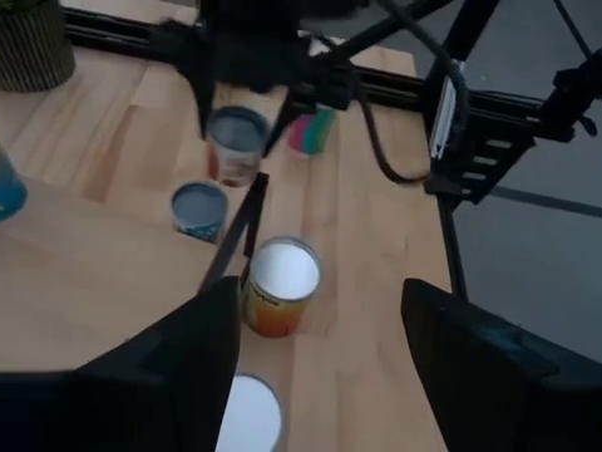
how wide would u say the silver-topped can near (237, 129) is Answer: 2.1 in
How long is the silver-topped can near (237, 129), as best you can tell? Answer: 3.1 in
